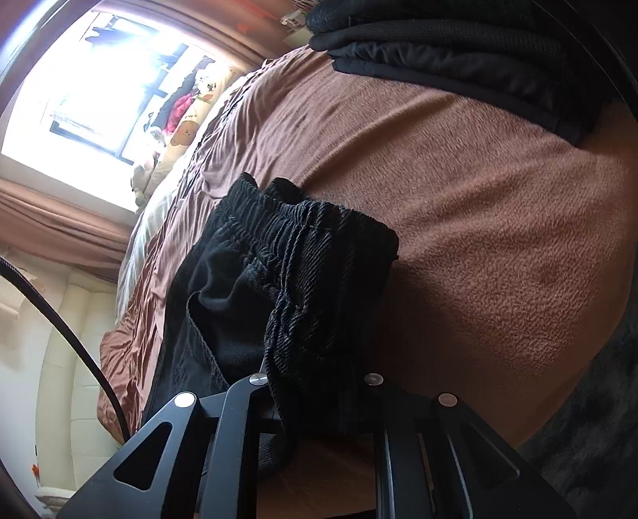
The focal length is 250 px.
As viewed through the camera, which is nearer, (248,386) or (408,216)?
(248,386)

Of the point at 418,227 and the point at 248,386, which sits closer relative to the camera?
the point at 248,386

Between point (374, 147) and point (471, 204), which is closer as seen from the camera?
point (471, 204)

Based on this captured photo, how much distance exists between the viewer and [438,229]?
0.11 meters

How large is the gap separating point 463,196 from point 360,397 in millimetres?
97

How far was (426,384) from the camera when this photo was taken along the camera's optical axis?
9.6 cm

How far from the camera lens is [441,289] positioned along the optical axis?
10.1cm

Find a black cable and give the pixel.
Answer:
(69, 333)

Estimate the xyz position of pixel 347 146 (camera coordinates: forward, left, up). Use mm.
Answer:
(159, -21, 85)

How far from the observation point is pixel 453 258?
0.10 metres

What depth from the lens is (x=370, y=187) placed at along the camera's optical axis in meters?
0.14

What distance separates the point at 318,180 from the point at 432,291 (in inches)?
4.44

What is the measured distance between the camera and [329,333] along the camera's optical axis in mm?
83

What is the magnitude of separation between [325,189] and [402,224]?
0.07 m

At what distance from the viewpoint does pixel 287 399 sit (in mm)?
75

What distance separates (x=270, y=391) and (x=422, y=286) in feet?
0.26

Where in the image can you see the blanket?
(498, 223)

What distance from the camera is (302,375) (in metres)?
0.08

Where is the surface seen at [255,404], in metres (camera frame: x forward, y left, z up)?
(0.070, 0.020, -0.043)
